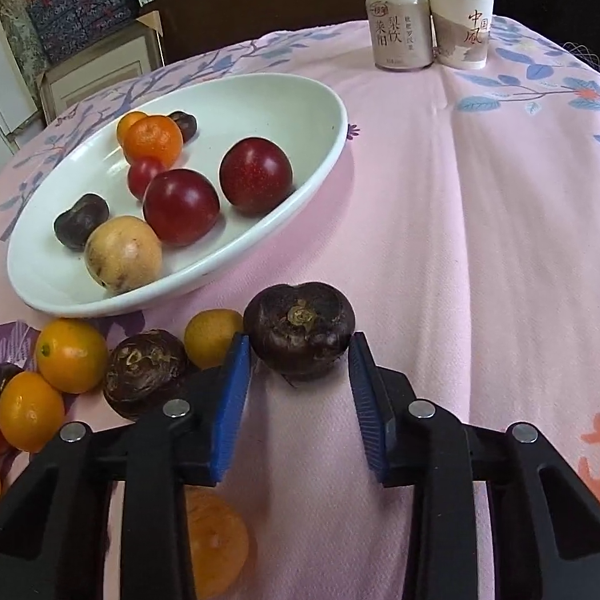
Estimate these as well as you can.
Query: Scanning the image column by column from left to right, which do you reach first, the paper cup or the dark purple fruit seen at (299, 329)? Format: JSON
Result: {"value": "the dark purple fruit"}
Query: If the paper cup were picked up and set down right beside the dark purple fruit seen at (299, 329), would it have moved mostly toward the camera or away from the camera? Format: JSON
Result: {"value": "toward the camera"}
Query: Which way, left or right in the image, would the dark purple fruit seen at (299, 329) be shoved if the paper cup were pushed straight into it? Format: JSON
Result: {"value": "left"}
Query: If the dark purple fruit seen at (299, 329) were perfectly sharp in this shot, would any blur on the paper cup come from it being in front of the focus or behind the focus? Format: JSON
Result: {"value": "behind the focus"}
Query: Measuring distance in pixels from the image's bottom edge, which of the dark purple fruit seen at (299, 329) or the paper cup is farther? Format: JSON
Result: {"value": "the paper cup"}
